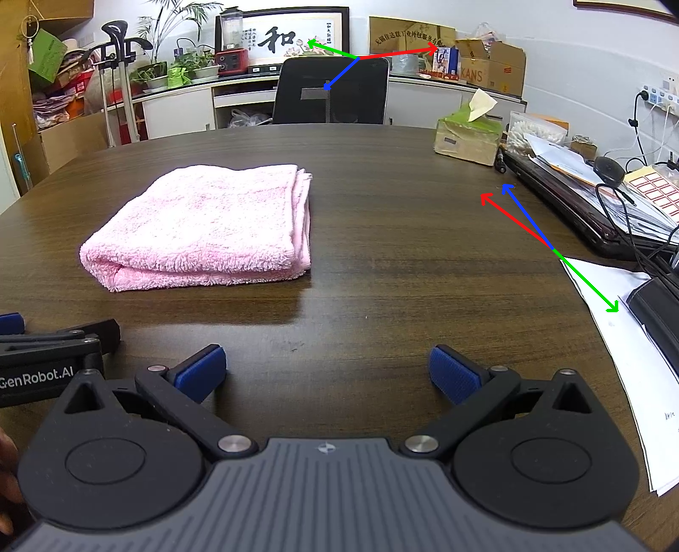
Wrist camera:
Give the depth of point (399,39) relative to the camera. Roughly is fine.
~1.5 meters.
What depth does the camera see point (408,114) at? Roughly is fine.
~1.4 meters.
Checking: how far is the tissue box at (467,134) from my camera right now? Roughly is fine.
~0.4 meters.
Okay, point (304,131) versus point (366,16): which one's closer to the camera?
Point (304,131).
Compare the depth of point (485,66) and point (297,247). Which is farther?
Point (485,66).
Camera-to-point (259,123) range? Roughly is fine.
~1.4 meters.
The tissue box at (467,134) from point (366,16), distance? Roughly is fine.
~1.8 meters.
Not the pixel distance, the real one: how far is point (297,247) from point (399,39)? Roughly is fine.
~2.0 meters.
